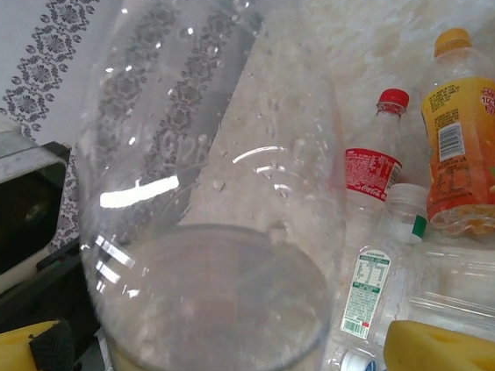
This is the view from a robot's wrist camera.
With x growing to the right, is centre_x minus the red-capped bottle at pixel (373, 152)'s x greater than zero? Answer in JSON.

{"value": "no"}

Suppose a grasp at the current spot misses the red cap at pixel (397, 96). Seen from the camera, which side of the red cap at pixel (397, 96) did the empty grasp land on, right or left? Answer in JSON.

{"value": "left"}

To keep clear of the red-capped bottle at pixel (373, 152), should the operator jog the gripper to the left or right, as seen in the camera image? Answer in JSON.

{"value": "left"}

